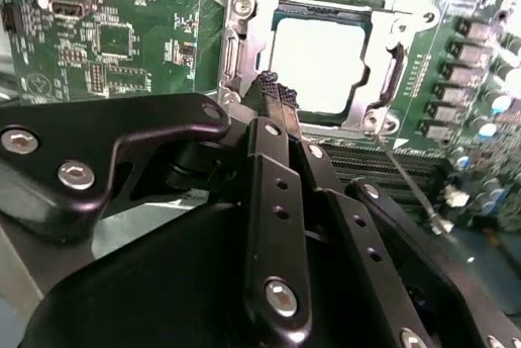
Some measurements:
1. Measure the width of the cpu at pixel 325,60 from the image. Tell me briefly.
I'd say 4.1 cm.
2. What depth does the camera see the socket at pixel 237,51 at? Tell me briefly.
About 18.2 cm from the camera.
